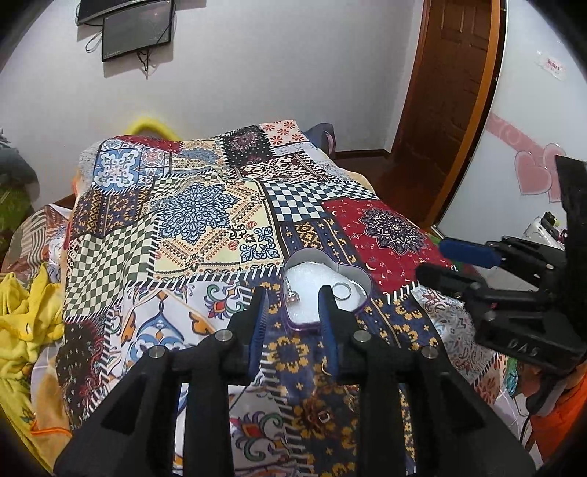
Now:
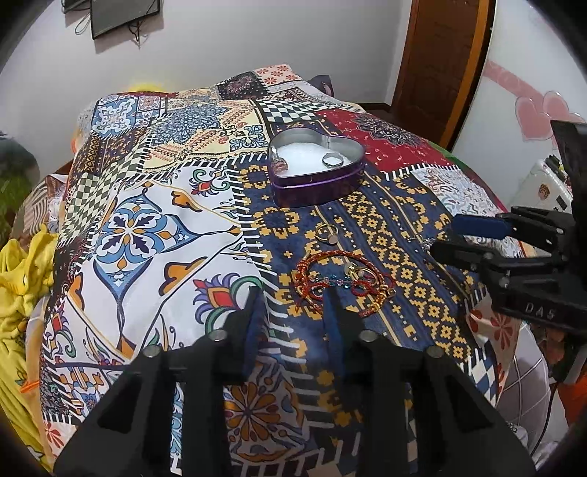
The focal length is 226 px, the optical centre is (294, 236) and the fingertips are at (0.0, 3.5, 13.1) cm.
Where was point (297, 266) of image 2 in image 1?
[307, 399]
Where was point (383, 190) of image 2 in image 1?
[384, 318]
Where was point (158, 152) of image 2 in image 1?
[167, 249]
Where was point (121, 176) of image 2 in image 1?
[132, 277]
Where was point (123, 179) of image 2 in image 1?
[136, 285]
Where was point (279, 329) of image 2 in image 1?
[295, 447]
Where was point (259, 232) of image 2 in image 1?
[275, 367]
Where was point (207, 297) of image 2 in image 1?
[242, 431]
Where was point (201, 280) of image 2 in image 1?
[236, 418]
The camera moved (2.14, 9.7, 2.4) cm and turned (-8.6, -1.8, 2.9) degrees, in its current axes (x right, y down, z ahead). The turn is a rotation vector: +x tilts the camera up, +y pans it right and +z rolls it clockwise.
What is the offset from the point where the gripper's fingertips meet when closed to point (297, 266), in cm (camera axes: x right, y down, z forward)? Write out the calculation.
Match in image 1: (307, 399)
Lens distortion: too large to triangulate
Depth by eye ~ 15.7 cm
Right of the camera = (x - centre x) * depth / focal length = (297 - 294) * 15.7 / 226 = 0.2 cm
Down from the camera = (y - centre y) * depth / focal length = (266 - 236) * 15.7 / 226 = 2.1 cm
Offset = (right, down, depth) - fingertips = (0.2, 2.1, 15.7) - (0.0, 3.5, 13.1) = (0.2, -1.4, 2.6) cm
Is that point where the fingertips would close? no
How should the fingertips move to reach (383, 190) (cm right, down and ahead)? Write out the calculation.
Match in image 1: (384, 318)
Lens distortion: too large to triangulate
Depth by eye ~ 20.7 cm
Right of the camera ~ 8.8 cm
Down from the camera ~ -4.5 cm
Offset = (right, down, depth) - fingertips = (8.8, -4.5, 20.7) - (0.0, 3.5, 13.1) = (8.8, -8.0, 7.6) cm
Is that point where the fingertips would close? no
